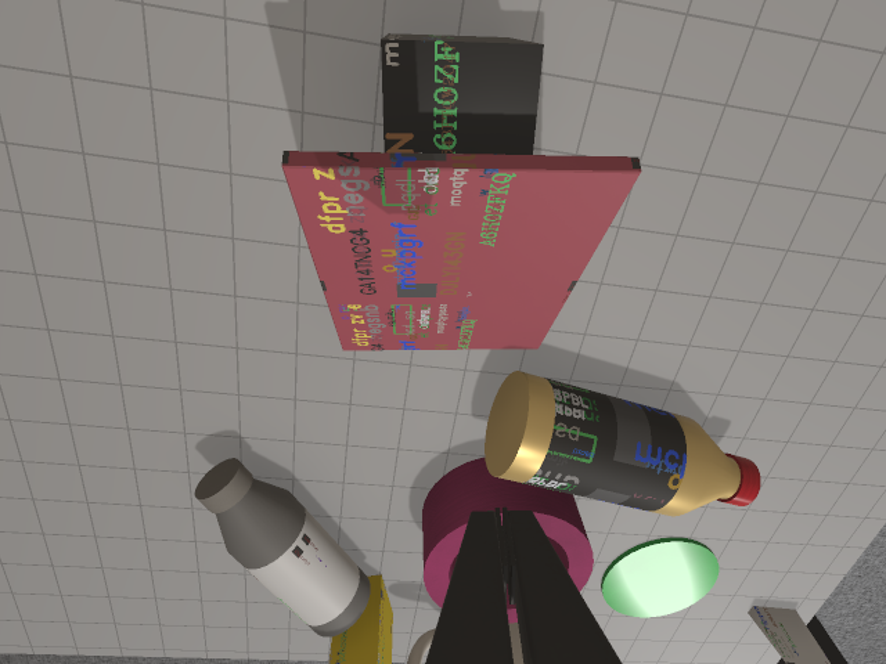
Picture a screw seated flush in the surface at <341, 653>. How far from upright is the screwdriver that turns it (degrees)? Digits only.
90
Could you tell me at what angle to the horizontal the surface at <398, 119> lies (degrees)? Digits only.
0
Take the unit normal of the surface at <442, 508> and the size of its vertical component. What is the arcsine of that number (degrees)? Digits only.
0
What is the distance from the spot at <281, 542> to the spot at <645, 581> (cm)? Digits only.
28
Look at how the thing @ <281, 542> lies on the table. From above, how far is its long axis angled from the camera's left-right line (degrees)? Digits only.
64
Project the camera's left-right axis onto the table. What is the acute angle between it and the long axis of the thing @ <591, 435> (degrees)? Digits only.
20
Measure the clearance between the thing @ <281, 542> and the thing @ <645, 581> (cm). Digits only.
18
